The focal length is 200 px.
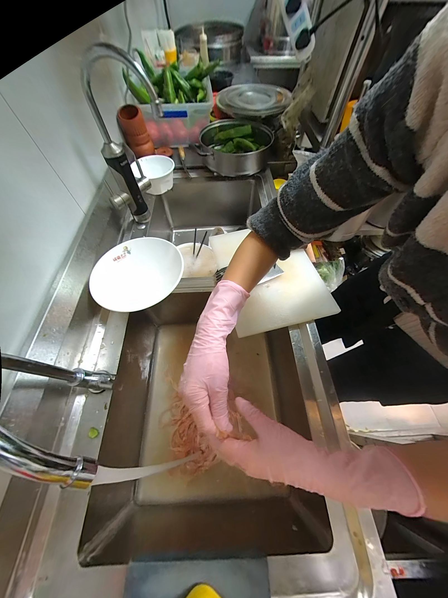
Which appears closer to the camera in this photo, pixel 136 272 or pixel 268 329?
pixel 268 329

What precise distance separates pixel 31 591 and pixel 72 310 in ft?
1.441

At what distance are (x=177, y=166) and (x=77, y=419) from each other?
93.6 centimetres

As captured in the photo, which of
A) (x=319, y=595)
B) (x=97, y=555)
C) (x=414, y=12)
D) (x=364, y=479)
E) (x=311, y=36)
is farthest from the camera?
(x=414, y=12)

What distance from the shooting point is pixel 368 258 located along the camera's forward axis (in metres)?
1.297

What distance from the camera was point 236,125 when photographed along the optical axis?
2.784ft

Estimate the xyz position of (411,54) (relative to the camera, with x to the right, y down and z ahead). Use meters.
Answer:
(0.146, -0.190, 0.152)

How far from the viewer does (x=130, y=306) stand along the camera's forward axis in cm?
45.2

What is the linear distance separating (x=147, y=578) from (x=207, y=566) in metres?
0.086

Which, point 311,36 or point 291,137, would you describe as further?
point 291,137

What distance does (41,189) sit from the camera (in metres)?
0.480

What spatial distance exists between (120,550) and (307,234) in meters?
0.645

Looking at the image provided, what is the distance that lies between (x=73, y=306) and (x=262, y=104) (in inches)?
47.63

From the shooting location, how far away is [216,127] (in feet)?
2.945

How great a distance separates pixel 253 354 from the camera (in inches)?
26.99

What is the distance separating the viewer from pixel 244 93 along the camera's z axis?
39.01 inches

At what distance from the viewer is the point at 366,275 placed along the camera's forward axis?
0.554m

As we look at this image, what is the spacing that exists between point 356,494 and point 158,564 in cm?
31.2

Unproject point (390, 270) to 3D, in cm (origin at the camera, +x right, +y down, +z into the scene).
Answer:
(20.9, -3.6, 24.5)

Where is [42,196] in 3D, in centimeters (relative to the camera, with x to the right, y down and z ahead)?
(-45.4, -25.6, 48.9)

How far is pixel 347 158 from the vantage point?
0.681 ft

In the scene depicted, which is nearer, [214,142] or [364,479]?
[364,479]

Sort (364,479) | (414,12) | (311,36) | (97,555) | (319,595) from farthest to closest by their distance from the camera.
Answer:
(414,12) > (311,36) > (97,555) > (319,595) > (364,479)
